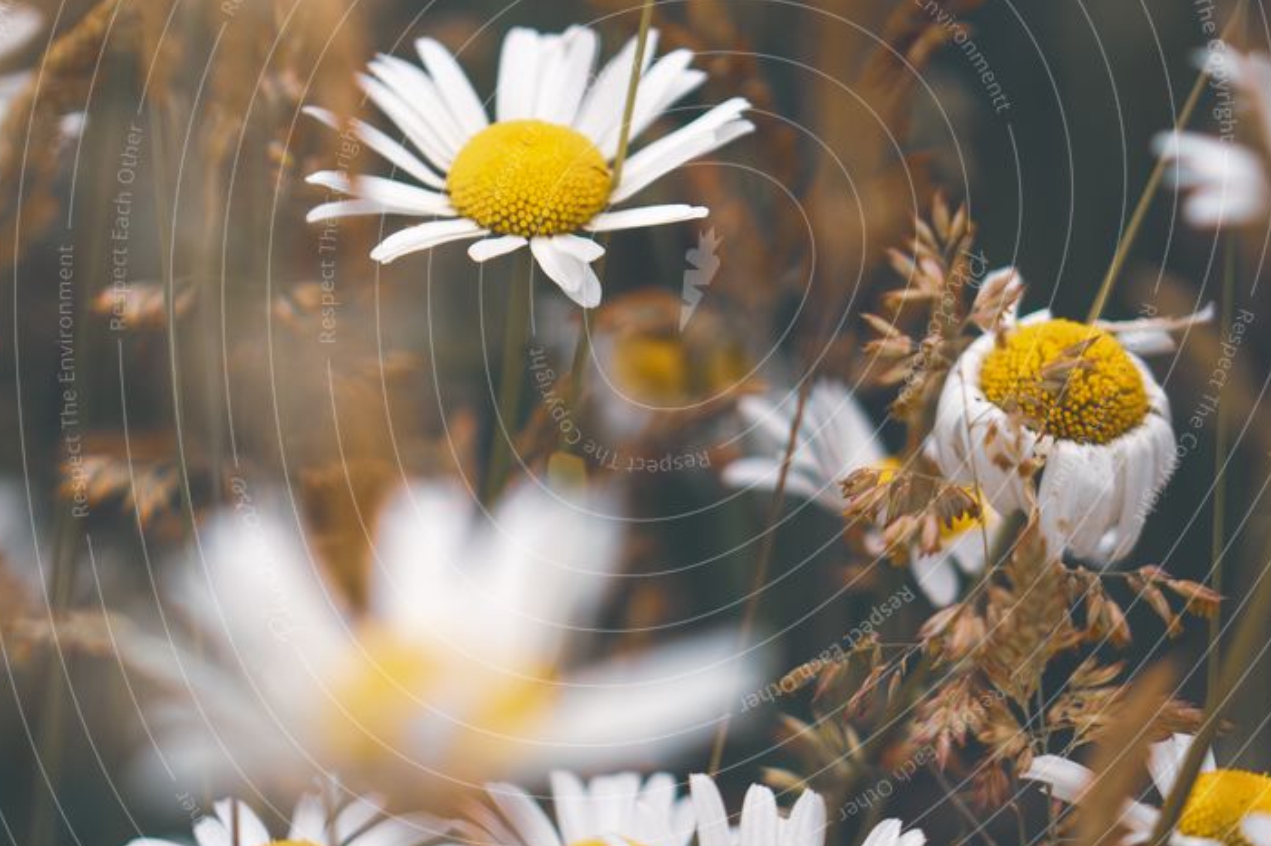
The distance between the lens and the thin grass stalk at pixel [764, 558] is 18 cm.
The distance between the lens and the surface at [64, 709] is 18 cm.
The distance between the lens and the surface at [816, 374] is 18 cm.
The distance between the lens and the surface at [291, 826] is 17 cm.
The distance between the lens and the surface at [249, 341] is 18 cm.
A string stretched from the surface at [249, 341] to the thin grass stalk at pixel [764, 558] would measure 5 cm.
